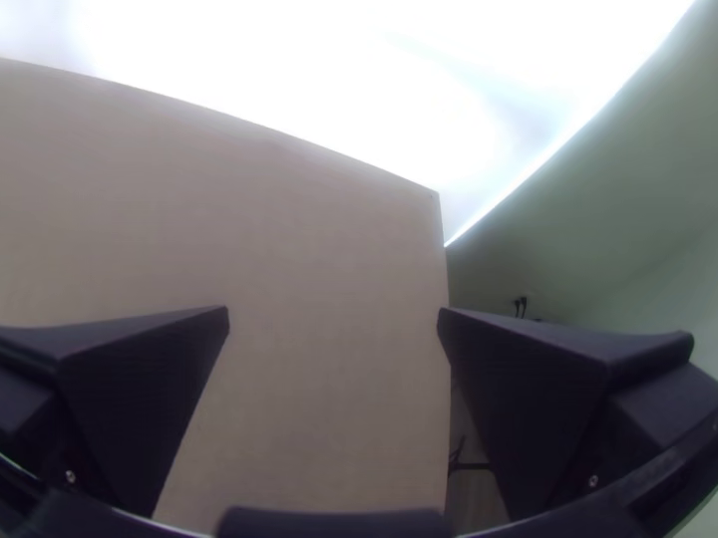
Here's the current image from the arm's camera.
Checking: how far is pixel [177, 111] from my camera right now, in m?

0.445 metres.

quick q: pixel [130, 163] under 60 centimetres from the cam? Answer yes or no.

Yes.

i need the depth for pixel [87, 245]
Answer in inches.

12.2 inches.

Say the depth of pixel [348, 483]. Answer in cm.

33.5 centimetres.

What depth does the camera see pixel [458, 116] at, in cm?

68.3 centimetres.

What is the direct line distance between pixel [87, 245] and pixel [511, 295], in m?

1.418 metres.

